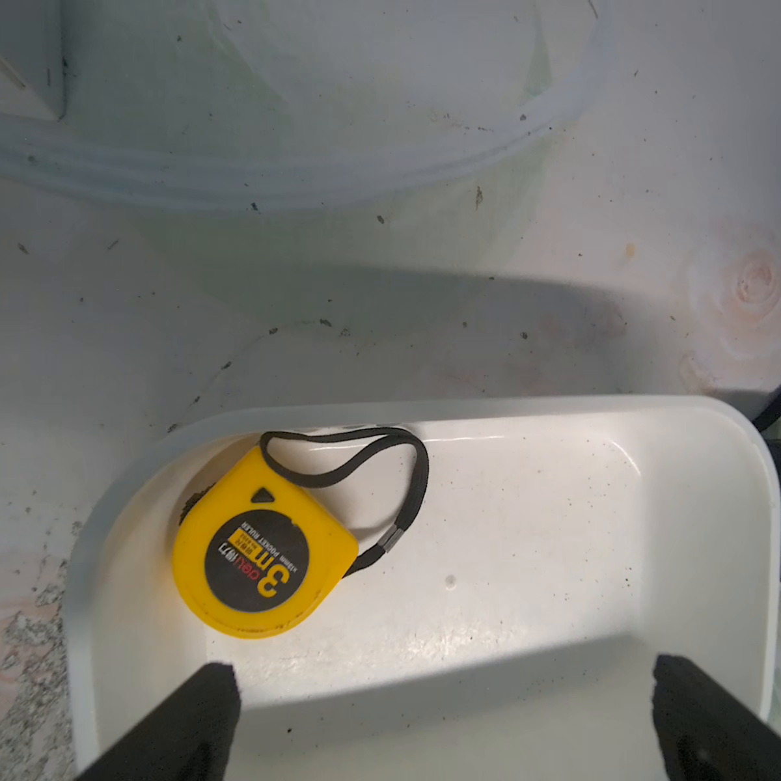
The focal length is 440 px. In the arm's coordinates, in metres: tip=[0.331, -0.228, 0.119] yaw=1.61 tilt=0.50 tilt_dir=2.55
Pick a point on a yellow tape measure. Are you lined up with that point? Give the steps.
Yellow tape measure: pixel (262, 547)
Spot straight below the gripper: (371, 524)
Gap right in the image ≈ -0.043 m
Gap up in the image ≈ 0.003 m
Image right, in the arm's axes = (cos(yaw), sin(yaw)) = (cos(1.61), sin(1.61)) = (-0.039, 0.999)
Image up, in the arm's axes = (-sin(yaw), cos(yaw)) = (-0.999, -0.039)
Move = gap right × image right + gap up × image up = -0.043 × (-0.039, 0.999) + 0.003 × (-0.999, -0.039) = (-0.001, -0.043) m
Target = tip + move = (0.331, -0.228) + (-0.001, -0.043) = (0.330, -0.271) m
Length of the move = √((-0.001)² + (-0.043)²) = 0.043 m
Lined up (within 0.02 m)? 0.043 ≥ 0.02, so no
